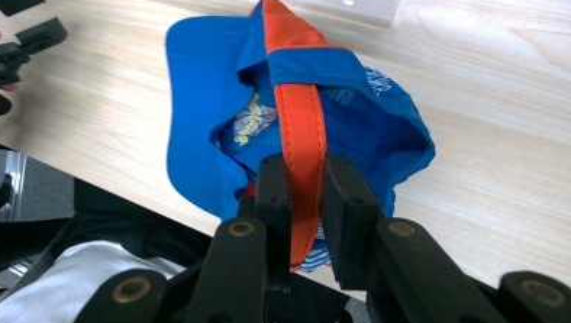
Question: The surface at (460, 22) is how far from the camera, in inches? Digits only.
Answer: 9.8

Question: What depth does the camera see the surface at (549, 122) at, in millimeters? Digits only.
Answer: 242

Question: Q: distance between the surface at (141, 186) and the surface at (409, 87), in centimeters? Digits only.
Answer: 29.5

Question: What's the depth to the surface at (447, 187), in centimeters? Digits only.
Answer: 26.8

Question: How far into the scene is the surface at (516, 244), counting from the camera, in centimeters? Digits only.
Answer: 26.0

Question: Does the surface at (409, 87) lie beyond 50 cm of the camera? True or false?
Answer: False

